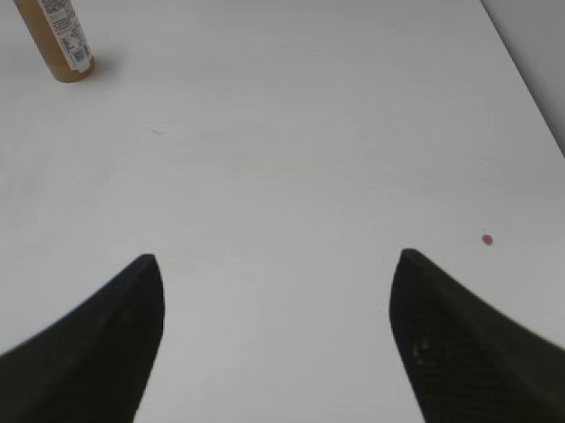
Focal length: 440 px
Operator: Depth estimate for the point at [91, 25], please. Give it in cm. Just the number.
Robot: 56.3
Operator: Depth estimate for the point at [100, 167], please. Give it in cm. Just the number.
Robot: 43.0
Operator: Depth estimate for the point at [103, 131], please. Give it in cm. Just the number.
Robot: 45.8
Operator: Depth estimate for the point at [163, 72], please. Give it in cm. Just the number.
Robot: 50.9
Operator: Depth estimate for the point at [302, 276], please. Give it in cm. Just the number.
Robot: 35.9
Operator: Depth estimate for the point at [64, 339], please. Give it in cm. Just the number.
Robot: 7.9
